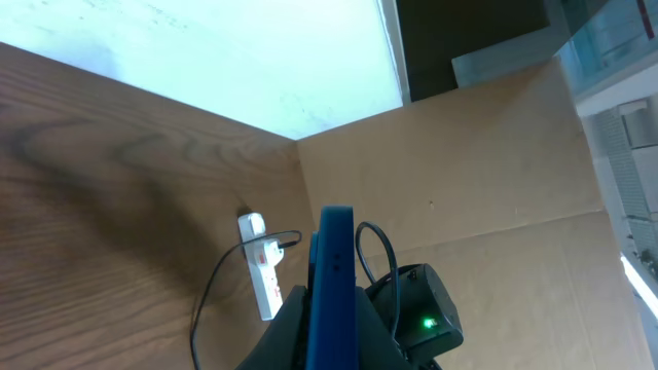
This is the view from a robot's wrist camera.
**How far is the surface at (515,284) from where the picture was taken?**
~886 millimetres

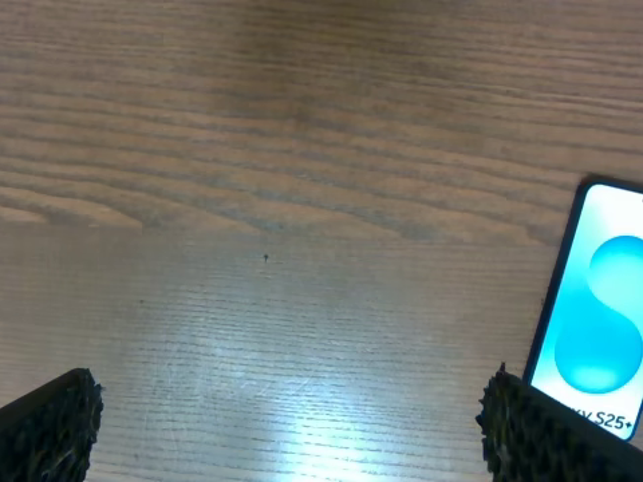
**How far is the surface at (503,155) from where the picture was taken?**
~275 millimetres

